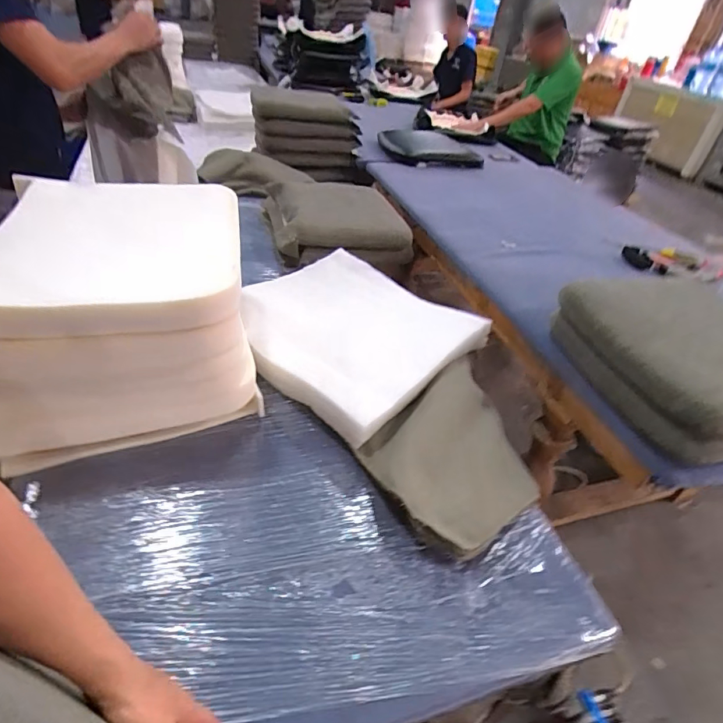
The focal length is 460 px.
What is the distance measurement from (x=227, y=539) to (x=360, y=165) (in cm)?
181.4

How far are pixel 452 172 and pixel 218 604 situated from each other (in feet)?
6.427

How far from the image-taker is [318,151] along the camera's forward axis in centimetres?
205.8

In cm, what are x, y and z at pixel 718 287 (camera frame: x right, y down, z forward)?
(110.4, -23.4, 142.9)

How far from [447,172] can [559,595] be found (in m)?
1.833

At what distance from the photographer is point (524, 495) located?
0.878 m

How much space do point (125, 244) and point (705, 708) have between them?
73.68 inches

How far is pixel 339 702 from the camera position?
62.2 centimetres

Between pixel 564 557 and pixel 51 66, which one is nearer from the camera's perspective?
pixel 564 557

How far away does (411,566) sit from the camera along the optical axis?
0.768 m

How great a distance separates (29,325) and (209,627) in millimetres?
489

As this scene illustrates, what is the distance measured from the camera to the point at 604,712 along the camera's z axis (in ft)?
3.716

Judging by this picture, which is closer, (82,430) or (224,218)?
(82,430)

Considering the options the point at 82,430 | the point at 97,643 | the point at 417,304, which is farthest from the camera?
the point at 417,304

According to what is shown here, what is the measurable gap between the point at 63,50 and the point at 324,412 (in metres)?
0.970

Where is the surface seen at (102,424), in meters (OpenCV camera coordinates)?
(-0.443, 0.106, 0.790)

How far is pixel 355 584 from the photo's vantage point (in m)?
0.733

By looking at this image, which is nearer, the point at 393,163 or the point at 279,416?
the point at 279,416

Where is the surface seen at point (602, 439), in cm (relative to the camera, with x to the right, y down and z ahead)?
(50.6, 16.0, 98.5)

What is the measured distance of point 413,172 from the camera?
6.642 ft

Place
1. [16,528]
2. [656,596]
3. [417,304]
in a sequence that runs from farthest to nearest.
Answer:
[656,596] → [417,304] → [16,528]

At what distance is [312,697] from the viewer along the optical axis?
62.0 cm

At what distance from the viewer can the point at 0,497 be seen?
0.359m
